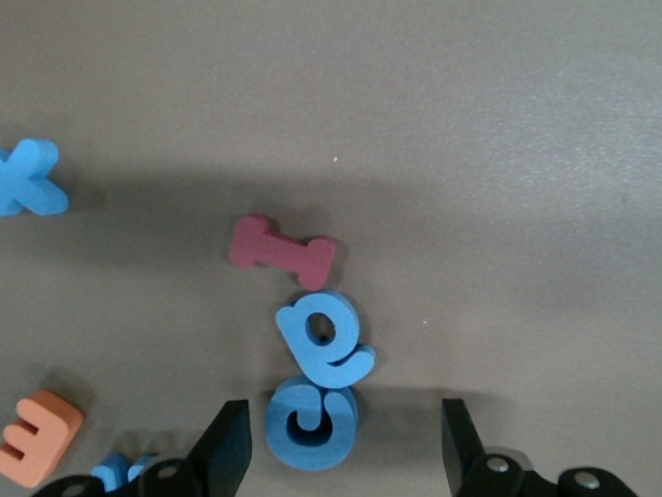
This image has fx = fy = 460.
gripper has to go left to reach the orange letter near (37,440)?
yes
